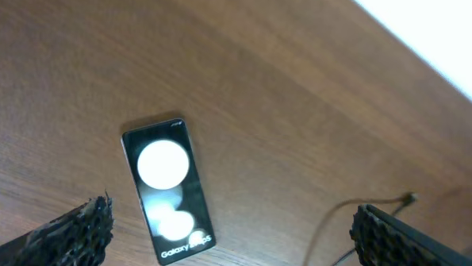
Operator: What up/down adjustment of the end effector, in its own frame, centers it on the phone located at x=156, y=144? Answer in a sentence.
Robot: The gripper should go 75 millimetres down.
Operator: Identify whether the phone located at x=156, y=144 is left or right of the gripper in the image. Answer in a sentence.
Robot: The answer is left.
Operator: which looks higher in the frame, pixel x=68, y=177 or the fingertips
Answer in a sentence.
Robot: In the frame, pixel x=68, y=177 appears higher than the fingertips.
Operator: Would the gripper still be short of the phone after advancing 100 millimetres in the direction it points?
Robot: yes
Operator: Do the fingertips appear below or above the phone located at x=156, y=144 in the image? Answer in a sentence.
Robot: The fingertips appear below the phone located at x=156, y=144 in the image.
